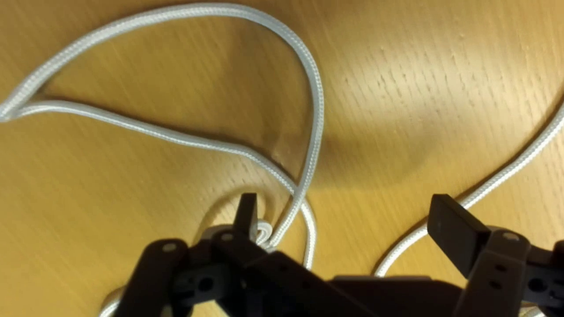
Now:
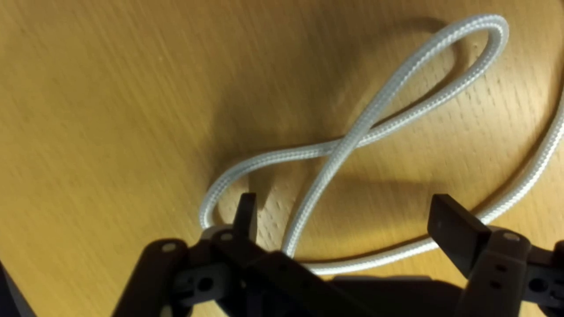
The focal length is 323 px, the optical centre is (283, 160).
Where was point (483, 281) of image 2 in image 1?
on the gripper
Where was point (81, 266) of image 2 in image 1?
out of view
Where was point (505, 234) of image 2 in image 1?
on the gripper
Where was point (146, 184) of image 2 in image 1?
[48, 304]
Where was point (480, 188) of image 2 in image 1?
hidden
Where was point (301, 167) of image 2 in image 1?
hidden
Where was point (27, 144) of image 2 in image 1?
out of view
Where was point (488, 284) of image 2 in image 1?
on the gripper
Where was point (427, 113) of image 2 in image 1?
hidden
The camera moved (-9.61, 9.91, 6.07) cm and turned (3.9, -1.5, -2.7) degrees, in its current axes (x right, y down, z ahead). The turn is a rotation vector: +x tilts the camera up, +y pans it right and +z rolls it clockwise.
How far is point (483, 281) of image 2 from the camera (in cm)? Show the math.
Same point in image 1: it moves with the camera, so can't triangulate
Estimated depth ≈ 8.5 cm
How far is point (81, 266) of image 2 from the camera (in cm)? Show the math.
Same point in image 1: out of view, so can't triangulate
Estimated depth ≈ 18.4 cm
